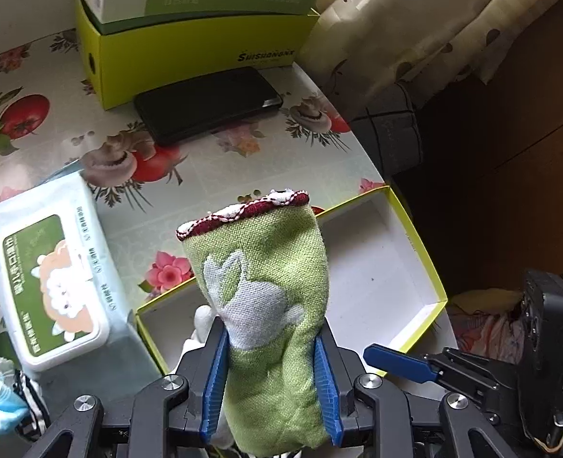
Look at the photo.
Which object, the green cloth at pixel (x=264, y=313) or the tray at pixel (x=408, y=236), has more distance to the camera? tray
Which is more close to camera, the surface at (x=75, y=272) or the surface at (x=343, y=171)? surface at (x=75, y=272)
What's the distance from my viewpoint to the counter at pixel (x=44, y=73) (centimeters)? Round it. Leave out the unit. 24
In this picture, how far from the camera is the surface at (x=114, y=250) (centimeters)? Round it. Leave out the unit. 21
